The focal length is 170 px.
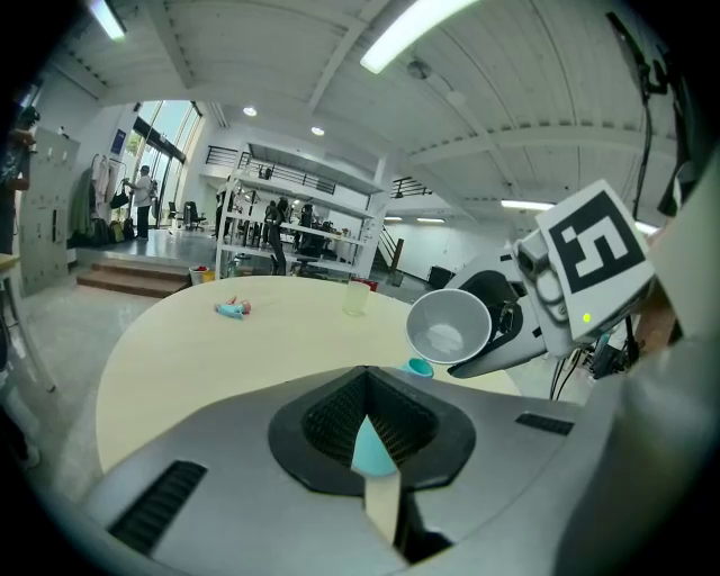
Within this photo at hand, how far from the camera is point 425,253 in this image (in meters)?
5.501

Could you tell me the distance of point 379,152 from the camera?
2.386m

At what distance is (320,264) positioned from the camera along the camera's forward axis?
2.103 meters

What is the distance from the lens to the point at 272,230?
1302 mm

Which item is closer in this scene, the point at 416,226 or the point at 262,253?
the point at 262,253

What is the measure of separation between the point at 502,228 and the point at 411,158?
3209mm

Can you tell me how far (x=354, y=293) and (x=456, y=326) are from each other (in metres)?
0.399

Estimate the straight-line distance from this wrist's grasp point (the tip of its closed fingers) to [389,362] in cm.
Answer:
27.1

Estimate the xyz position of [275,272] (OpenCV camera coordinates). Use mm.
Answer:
(-827, -119, 1482)

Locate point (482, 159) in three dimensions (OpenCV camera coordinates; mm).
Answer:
(1867, -1992, 1967)

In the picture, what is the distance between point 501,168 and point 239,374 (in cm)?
357.7

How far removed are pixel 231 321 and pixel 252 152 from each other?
2.374 meters

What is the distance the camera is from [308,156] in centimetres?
163.3

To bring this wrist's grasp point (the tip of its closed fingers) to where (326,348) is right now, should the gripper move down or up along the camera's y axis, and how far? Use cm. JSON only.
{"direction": "down", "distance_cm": 8.2}

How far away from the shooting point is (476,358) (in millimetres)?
133

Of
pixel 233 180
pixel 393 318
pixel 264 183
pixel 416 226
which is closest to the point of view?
pixel 393 318

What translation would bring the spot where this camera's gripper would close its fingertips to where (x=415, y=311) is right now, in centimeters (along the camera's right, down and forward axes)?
(4.4, -2.8, 5.4)

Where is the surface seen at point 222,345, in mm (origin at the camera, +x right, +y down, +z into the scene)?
(-260, 112, 249)

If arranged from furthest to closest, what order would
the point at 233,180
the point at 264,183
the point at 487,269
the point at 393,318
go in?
1. the point at 264,183
2. the point at 233,180
3. the point at 393,318
4. the point at 487,269

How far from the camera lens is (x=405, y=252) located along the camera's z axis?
19.689ft

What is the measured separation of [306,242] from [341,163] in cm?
651.0

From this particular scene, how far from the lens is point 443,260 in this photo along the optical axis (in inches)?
199.87

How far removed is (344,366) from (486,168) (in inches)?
137.65

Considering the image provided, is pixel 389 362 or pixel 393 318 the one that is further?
pixel 393 318

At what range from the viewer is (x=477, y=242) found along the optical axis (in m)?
4.293

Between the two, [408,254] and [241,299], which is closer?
[241,299]

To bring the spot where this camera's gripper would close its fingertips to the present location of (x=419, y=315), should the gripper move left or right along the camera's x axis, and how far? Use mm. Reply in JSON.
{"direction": "right", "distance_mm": 50}
